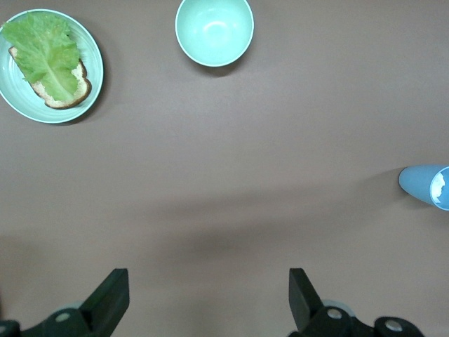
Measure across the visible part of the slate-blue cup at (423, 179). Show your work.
Actual size ≈ 6.9 cm
Edges: (423, 165), (423, 201)
Size in pixels = 201 − 165 = 36 px
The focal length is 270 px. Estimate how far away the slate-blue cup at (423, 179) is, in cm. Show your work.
Distance = focal length × actual size / size in pixels = 270 × 6.9 / 36 = 51.8 cm
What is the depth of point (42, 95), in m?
0.49
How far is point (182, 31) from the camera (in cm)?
47.3
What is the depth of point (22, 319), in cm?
57.6
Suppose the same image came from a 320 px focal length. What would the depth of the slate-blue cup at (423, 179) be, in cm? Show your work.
Distance = focal length × actual size / size in pixels = 320 × 6.9 / 36 = 61.3 cm
